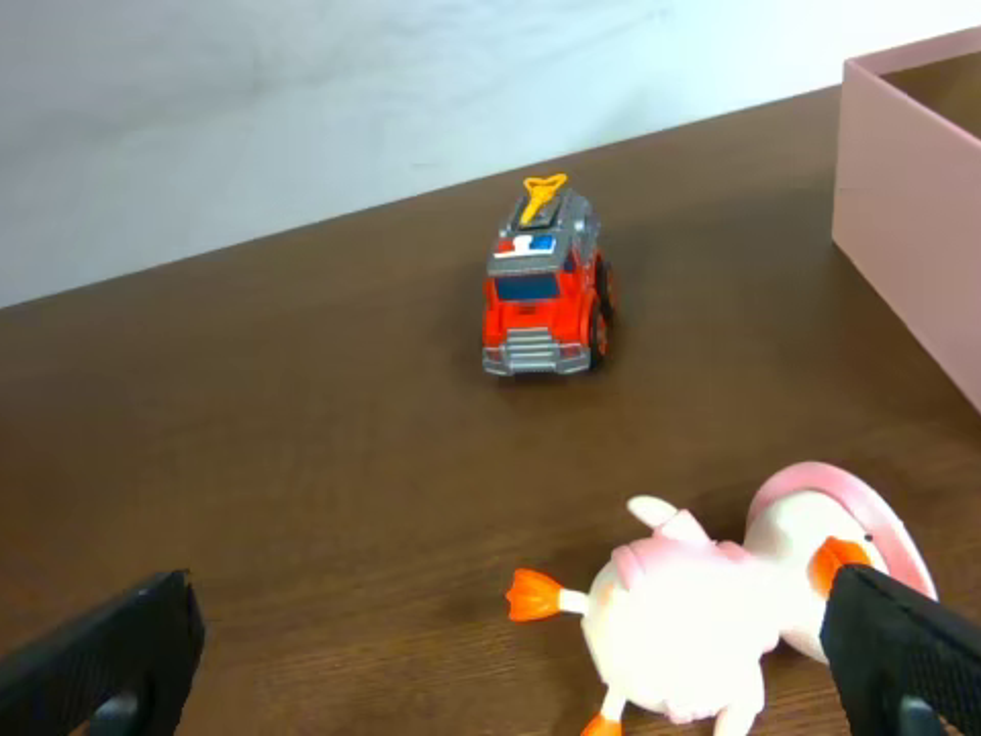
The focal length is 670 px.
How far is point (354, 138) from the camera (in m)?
0.56
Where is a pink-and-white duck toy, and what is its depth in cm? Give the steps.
Location: (693, 602)
Opposite edges: (599, 673), (877, 497)
Size in the image = √((877 − 599)² + (673 − 497)²) = 329 px
Real size ≈ 10.1 cm
Distance from the camera = focal length × real size ÷ size in the image = 670 × 10.1 ÷ 329 = 20.6 cm
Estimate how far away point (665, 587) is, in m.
0.19
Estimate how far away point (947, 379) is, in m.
0.29
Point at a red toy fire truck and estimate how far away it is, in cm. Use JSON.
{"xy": [548, 289], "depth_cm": 32.3}
